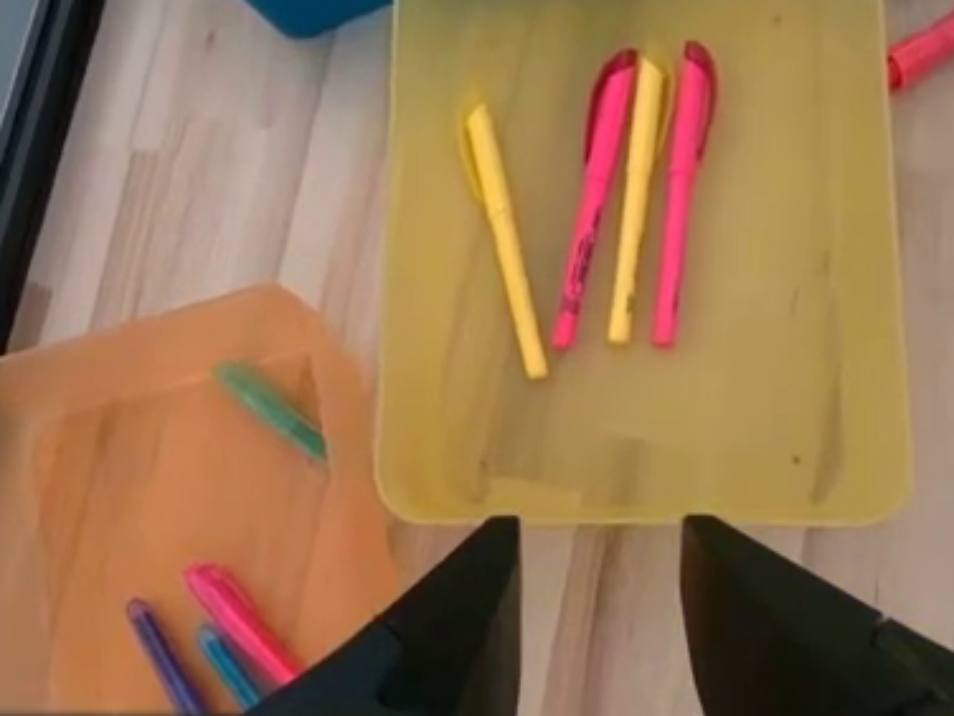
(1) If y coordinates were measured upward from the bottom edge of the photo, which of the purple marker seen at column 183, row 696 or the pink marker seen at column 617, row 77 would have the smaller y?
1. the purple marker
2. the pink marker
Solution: 1. the purple marker
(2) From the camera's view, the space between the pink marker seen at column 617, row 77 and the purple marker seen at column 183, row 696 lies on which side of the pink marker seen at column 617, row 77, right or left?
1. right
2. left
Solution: 2. left
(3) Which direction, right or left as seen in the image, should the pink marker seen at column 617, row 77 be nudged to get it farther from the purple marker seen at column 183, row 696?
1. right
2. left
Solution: 1. right
